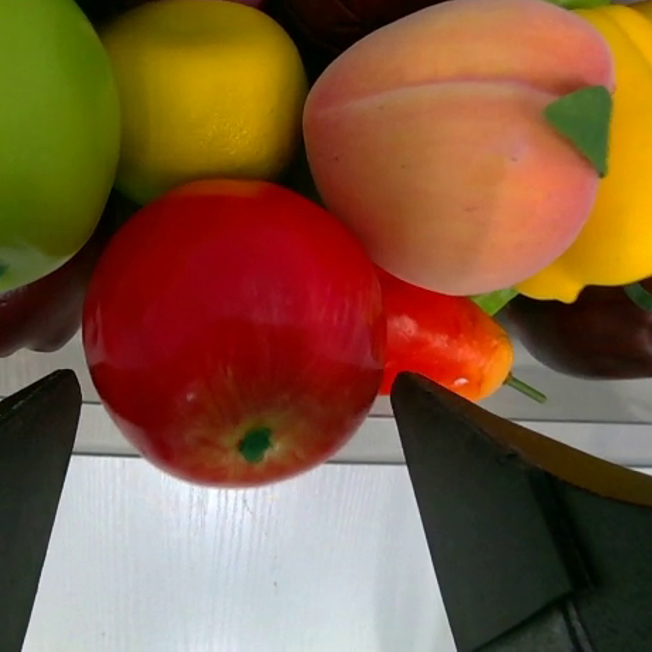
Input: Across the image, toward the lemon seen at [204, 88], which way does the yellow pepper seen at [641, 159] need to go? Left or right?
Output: left
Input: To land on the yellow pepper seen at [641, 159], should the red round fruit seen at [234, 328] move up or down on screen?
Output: up
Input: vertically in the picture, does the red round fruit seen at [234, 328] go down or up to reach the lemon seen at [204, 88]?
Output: up
